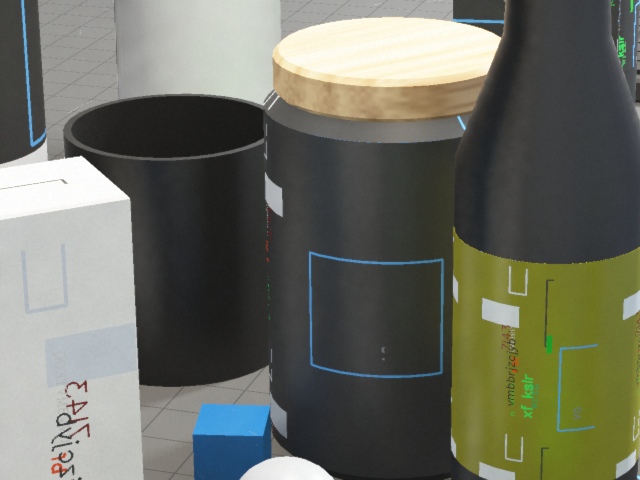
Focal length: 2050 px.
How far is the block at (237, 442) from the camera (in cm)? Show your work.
Physical size ≈ 2.8 cm
Edges: (193, 442), (270, 442)
Size in the image = 270 − 193 = 77 px
Distance from the camera = focal length × physical size / size in the image = 2050 × 2.8 / 77 = 74.5 cm
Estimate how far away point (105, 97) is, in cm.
116.3
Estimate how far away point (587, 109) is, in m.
0.597
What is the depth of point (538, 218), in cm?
60.0
